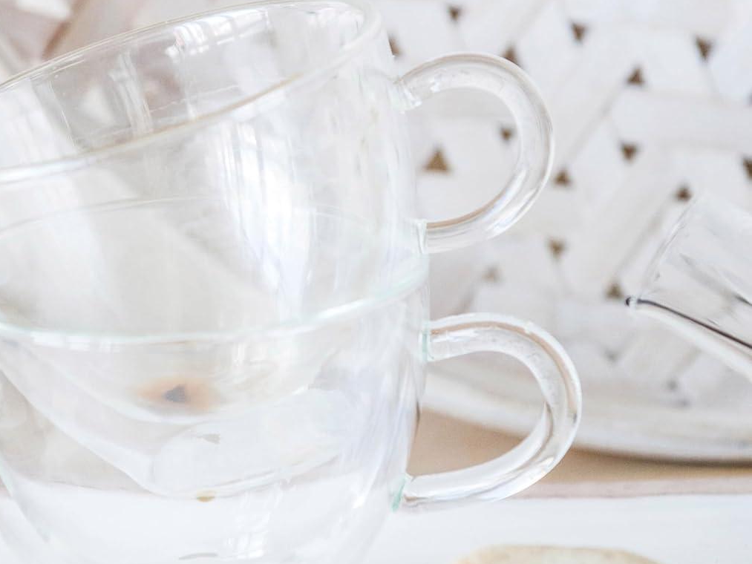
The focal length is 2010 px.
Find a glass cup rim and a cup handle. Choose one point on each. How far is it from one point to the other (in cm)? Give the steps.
Glass cup rim: at (170, 338), depth ≈ 38.5 cm
Cup handle: at (526, 139), depth ≈ 40.9 cm
Difference in the image plane ≈ 8.3 cm
Depth difference = 40.9 − 38.5 = 2.4 cm
Straight-line distance = √(difference in the image plane² + depth difference²) = √(8.3² + 2.4²) = 8.6 cm
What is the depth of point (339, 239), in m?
0.419
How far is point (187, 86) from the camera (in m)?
0.465
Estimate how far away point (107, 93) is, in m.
0.466
